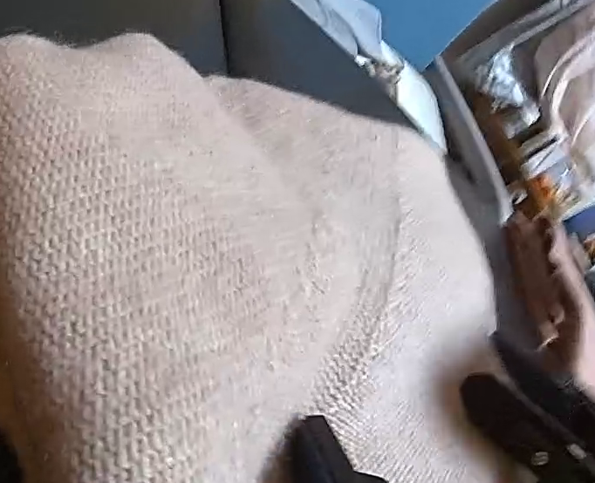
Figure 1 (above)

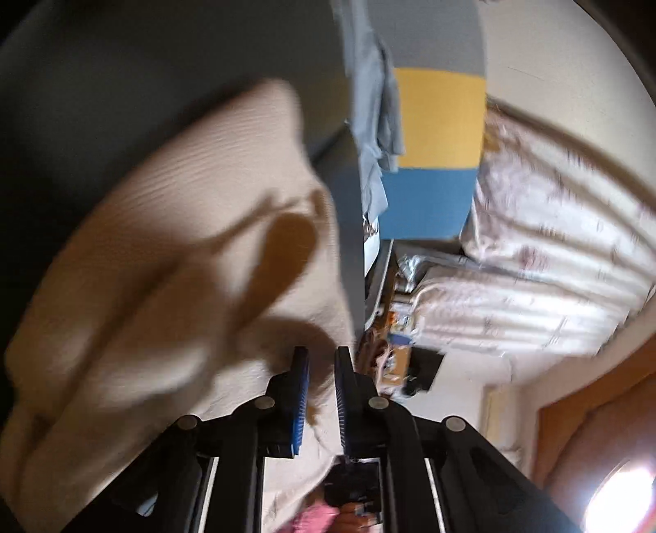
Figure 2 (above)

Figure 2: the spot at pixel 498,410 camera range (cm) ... 253.9
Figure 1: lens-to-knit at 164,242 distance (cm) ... 10.9
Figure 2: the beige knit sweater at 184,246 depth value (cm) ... 8.0
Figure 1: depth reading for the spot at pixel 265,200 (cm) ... 15.1
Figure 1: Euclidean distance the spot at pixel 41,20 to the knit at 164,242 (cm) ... 14.0
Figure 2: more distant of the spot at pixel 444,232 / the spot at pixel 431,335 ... spot at pixel 431,335
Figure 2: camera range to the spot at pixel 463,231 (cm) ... 111.2
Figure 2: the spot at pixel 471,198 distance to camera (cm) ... 92.3
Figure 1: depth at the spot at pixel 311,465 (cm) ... 10.1
